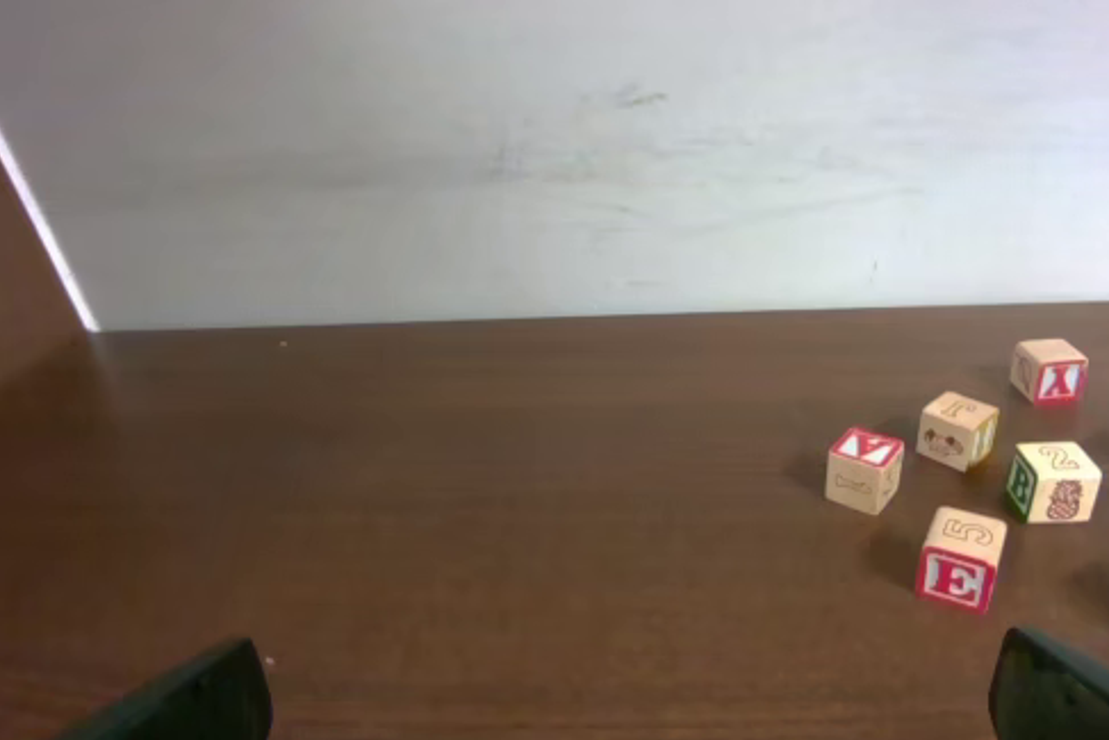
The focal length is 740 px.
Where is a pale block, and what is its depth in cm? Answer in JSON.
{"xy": [959, 420], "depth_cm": 40.0}
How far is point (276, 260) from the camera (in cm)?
63.0
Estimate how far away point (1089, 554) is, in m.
0.347
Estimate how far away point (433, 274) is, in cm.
62.5
